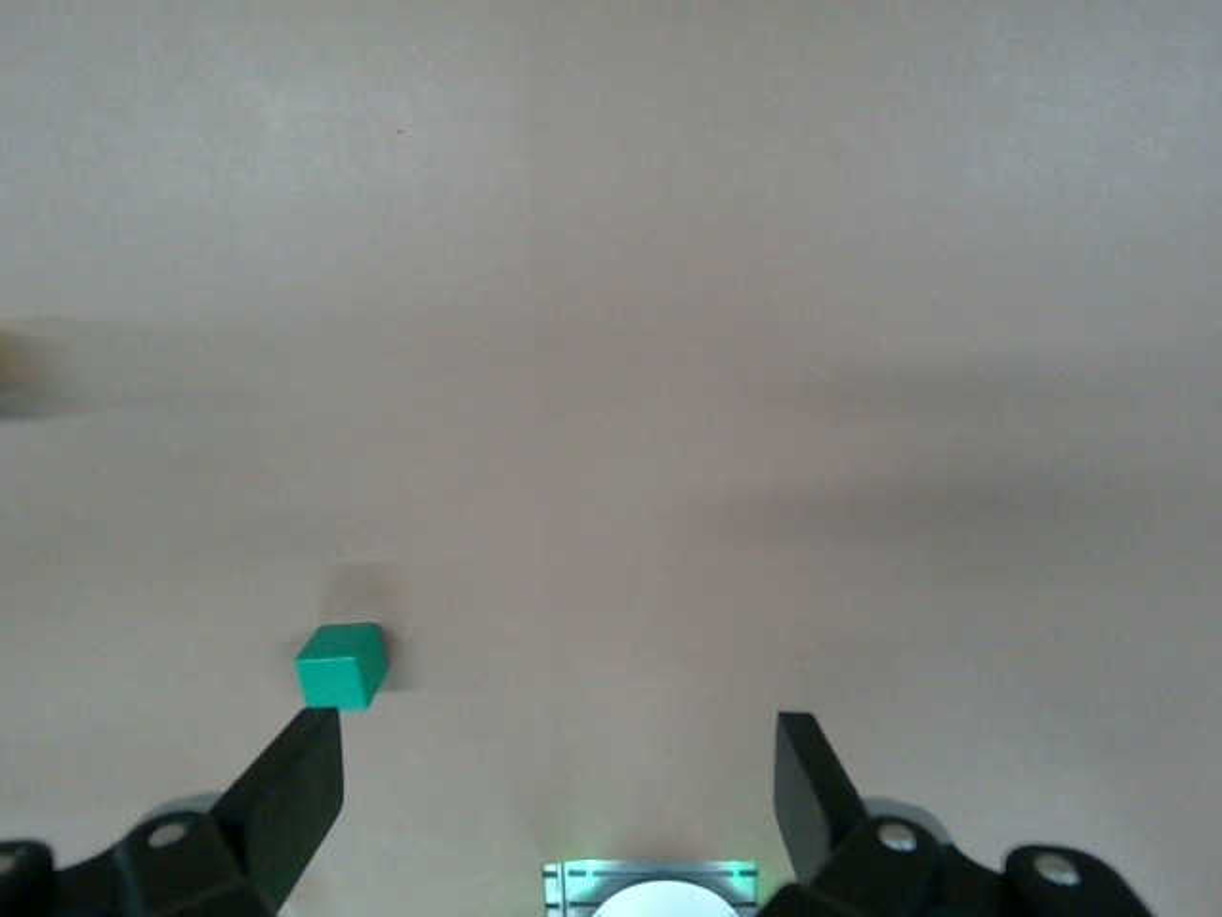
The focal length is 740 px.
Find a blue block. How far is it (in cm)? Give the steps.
Position in the image: (340, 663)
Endpoints: (296, 666), (386, 666)
Apparent size = 386 - 296 = 90 px
Actual size: about 6.9 cm
Distance = focal length * actual size / apparent size = 740 * 6.9 / 90 = 56.7 cm
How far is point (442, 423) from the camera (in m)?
0.55
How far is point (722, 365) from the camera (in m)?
0.54
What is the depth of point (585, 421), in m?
0.55
